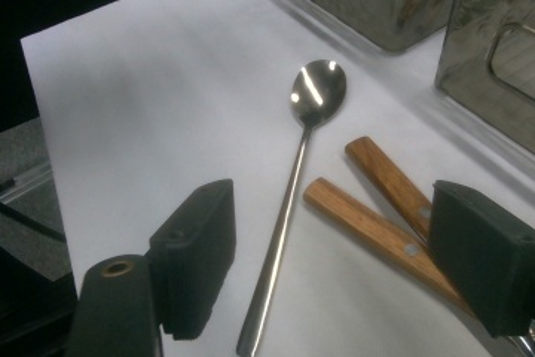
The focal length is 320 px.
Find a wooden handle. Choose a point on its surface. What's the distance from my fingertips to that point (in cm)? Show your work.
Where the fingertips would meet: at (328, 197), depth ~ 11.2 cm
Wooden handle: at (399, 189), depth ~ 16.0 cm
Forward = object depth - fingertip depth = 16.0 - 11.2 = 4.8 cm
Right of the fingertips ~ 3.9 cm
Down from the fingertips ~ -0.1 cm
Straight-line distance = sqrt(forward**2 + right**2 + down**2) = sqrt(4.8**2 + 3.9**2 + (-0.1)**2) = 6.2 cm
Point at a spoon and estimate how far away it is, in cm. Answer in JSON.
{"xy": [320, 87], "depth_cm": 21.3}
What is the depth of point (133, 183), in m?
0.204
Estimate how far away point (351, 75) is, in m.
0.232
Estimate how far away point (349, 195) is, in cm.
16.9
